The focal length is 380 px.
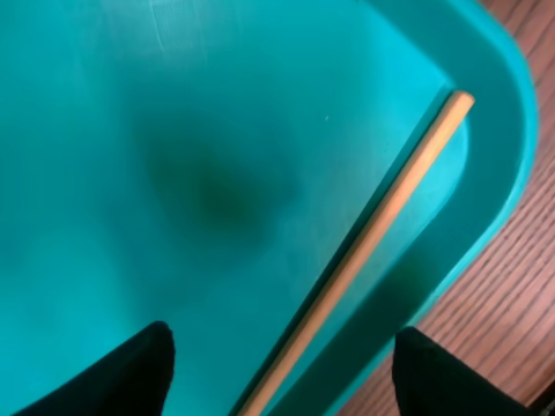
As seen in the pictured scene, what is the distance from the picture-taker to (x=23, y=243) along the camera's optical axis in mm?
134

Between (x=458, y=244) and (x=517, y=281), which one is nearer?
(x=458, y=244)

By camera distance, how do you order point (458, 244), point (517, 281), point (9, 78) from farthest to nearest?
point (517, 281) > point (458, 244) > point (9, 78)

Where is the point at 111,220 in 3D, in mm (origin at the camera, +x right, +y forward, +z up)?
(-59, 134, -4)

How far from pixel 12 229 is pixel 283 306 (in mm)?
103

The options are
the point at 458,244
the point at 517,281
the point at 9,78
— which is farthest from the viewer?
the point at 517,281

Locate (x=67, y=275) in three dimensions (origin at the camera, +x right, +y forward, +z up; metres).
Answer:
(-0.077, 0.139, -0.025)

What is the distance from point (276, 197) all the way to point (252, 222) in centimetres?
1.3

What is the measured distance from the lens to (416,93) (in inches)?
5.03

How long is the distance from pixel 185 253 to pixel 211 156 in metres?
0.038

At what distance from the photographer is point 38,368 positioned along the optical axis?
15.1 cm

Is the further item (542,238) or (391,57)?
(542,238)

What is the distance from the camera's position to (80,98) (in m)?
0.120

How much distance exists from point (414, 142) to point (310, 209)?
0.044m

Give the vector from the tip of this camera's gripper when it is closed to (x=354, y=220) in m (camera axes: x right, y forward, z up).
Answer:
(0.028, 0.047, 0.029)

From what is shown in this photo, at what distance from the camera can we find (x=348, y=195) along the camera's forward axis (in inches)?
5.45

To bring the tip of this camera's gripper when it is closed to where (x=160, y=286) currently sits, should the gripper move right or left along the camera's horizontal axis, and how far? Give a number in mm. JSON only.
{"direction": "left", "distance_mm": 46}

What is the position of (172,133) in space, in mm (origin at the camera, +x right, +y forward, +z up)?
(-35, 126, 25)

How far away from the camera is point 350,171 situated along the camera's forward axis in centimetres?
13.5

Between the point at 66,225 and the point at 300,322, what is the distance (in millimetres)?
96

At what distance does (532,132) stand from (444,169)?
0.030m

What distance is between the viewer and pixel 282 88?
12.3cm

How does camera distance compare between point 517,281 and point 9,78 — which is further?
point 517,281

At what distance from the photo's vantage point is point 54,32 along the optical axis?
4.45 inches

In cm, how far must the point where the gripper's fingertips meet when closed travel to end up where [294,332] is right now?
6.5

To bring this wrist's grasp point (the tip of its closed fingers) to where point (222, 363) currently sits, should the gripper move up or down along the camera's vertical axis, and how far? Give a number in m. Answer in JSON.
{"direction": "down", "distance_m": 0.032}

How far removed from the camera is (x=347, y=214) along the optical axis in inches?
5.54
